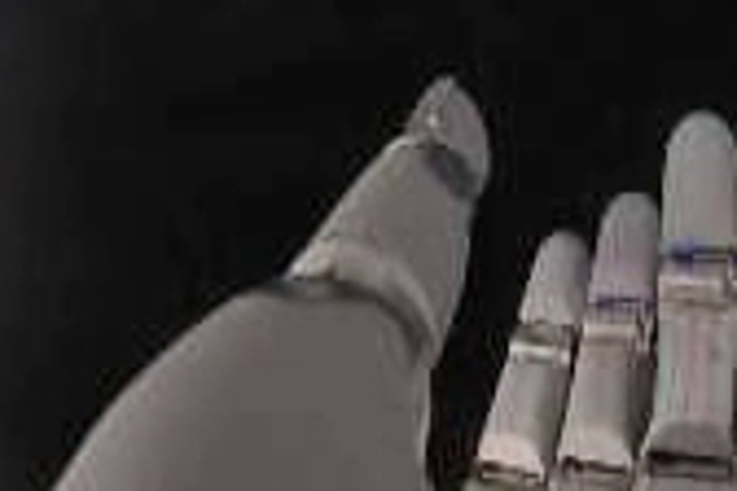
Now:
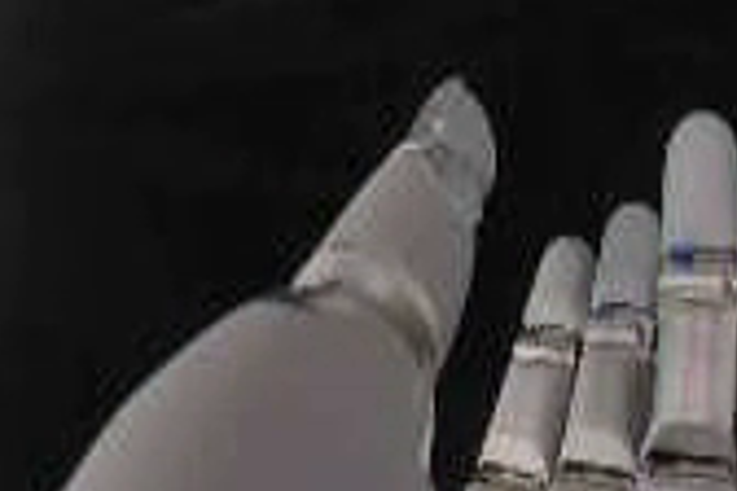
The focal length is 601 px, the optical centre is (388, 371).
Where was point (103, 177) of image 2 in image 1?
[159, 187]
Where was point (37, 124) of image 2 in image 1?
[85, 146]
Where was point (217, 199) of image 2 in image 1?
[280, 190]
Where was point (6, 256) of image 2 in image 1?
[69, 284]
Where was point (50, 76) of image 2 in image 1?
[92, 95]
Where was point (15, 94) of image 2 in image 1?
[59, 119]
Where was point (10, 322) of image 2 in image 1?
[81, 350]
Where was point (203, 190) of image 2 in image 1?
[265, 183]
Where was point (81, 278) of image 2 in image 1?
[148, 294]
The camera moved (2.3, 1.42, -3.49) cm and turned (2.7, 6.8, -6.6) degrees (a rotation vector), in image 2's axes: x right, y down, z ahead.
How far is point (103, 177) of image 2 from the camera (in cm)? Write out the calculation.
Match in image 1: (159, 187)
Lens distortion: too large to triangulate
Depth by eye ≈ 82.2 cm
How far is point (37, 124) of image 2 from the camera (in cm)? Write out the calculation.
Match in image 1: (85, 146)
Lens distortion: too large to triangulate
Depth by eye ≈ 90.5 cm
